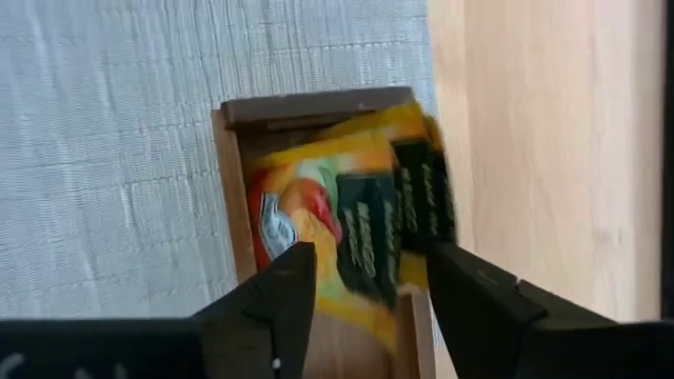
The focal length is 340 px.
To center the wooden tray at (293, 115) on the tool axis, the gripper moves 3.1cm to the left and 3.5cm up.
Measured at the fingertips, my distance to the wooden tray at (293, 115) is 6.9cm.
